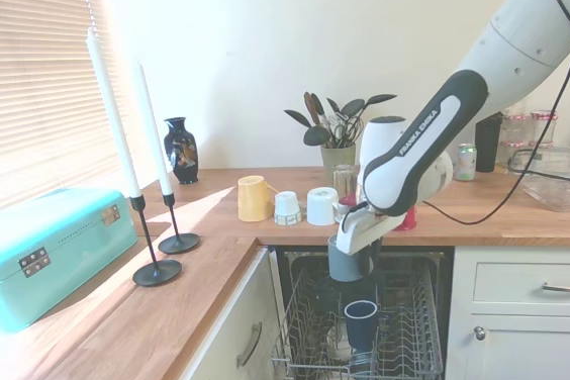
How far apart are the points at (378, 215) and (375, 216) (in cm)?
0.6
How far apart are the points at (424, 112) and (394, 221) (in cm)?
34.3
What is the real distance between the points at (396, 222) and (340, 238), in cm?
16.6
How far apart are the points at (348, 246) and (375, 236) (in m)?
0.087
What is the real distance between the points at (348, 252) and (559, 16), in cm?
49.2
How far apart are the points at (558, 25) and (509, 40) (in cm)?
5.3
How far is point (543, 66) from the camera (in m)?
0.512
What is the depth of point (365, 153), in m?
0.745
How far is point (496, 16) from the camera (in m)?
0.521
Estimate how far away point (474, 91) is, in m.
0.526
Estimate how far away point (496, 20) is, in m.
0.519
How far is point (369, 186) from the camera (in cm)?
64.8
